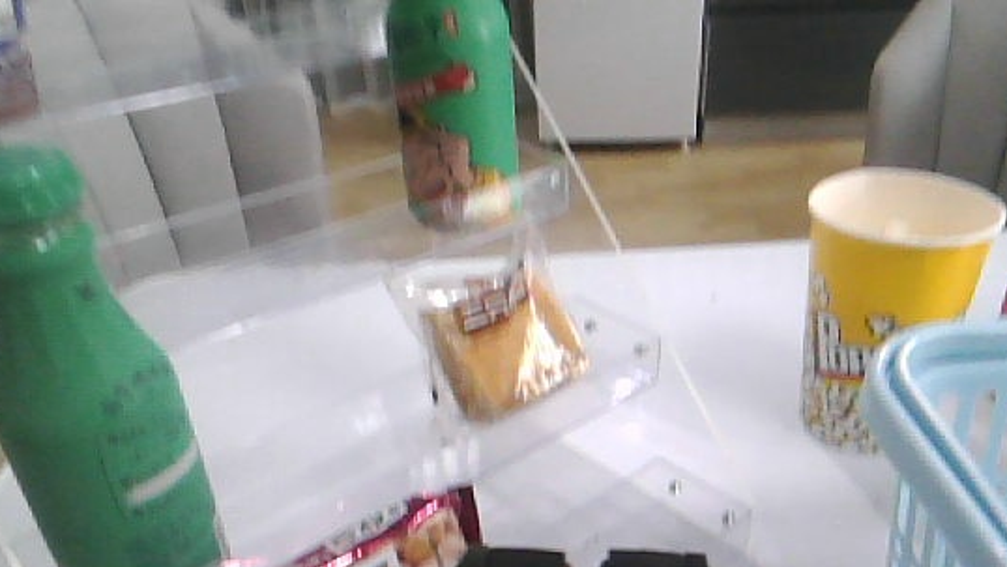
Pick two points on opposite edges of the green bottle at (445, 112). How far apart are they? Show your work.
True size ≈ 6.2 cm
Edge pixels: (398, 116), (514, 107)
Apparent size = sqrt((514 - 398)^2 + (116 - 107)^2) = 116 px
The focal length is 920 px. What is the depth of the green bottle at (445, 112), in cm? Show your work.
Depth = focal length * true size / apparent size = 920 * 6.2 / 116 = 49.2 cm
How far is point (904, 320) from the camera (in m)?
0.581
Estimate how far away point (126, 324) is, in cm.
34.2
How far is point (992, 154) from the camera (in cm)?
167.0
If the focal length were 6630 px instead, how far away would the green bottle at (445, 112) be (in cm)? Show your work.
Depth = focal length * true size / apparent size = 6630 * 6.2 / 116 = 354.4 cm
